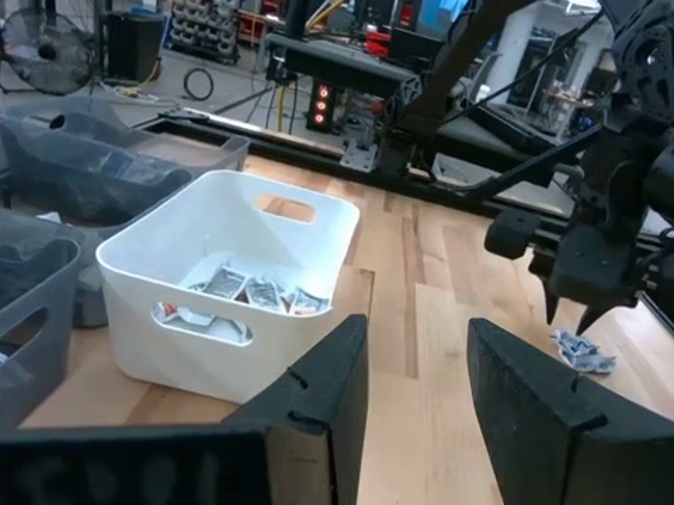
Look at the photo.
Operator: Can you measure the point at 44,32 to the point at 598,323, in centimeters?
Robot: About 387.4 cm.
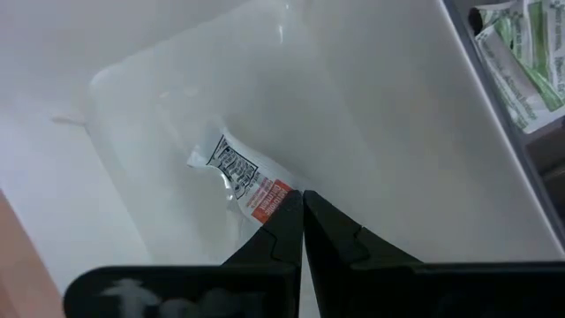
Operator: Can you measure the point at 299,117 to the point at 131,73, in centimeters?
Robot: About 8.7 cm.
